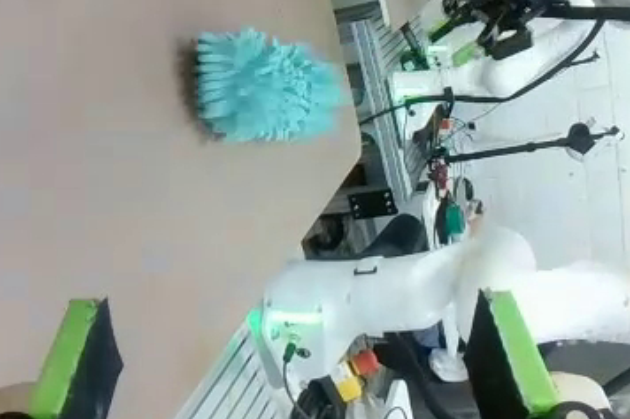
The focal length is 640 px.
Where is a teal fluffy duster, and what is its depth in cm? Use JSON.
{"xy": [266, 87], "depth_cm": 58.7}
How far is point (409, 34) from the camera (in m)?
2.30
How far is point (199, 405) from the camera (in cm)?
74.8
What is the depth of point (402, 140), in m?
2.11
